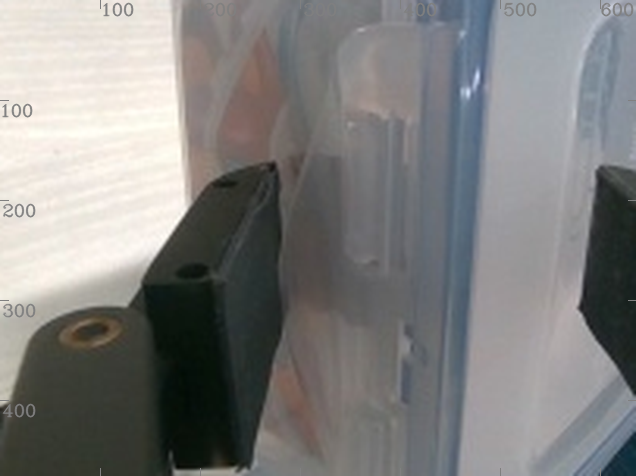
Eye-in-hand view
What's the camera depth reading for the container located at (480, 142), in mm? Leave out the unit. 93
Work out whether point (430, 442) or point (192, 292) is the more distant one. point (430, 442)
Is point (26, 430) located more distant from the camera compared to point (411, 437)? nope
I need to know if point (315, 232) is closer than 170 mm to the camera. yep
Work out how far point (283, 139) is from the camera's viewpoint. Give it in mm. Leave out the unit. 127
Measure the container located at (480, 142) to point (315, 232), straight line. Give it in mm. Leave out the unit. 38
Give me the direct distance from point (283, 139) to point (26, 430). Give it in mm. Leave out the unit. 75
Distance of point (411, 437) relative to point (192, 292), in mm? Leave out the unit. 53
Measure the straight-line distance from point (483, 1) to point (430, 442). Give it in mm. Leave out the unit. 69
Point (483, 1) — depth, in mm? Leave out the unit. 87
